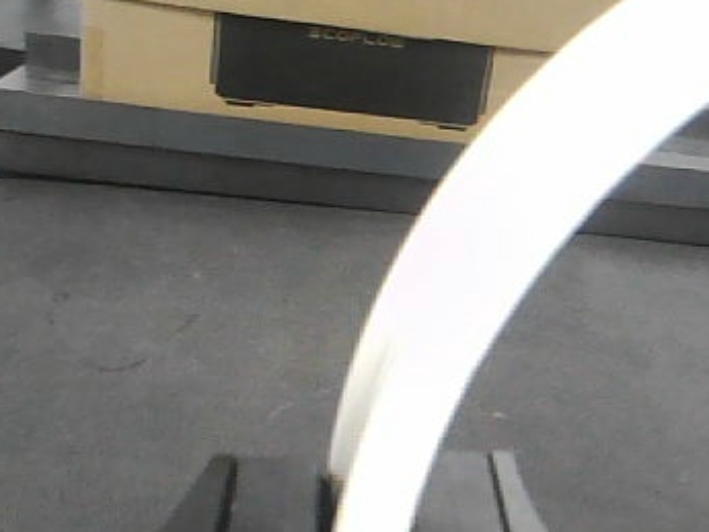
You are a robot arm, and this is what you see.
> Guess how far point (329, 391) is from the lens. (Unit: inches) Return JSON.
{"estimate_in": 27.5}
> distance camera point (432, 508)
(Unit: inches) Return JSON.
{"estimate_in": 3.8}
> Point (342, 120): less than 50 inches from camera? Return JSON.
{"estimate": true}
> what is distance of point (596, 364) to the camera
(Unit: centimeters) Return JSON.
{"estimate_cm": 77.8}
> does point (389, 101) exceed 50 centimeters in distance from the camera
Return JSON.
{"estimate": true}
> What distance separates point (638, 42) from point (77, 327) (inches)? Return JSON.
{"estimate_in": 26.6}
